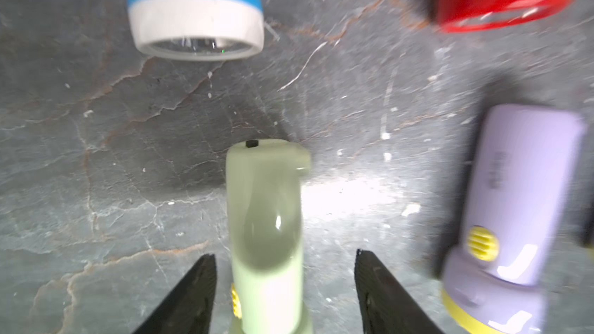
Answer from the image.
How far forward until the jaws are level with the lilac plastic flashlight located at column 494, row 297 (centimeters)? Approx. 1.1 centimeters.
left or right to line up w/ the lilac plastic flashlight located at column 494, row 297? Right.
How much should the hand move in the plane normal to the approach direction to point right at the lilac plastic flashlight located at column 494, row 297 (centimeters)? Right by 10.7 centimeters, down by 3.7 centimeters.
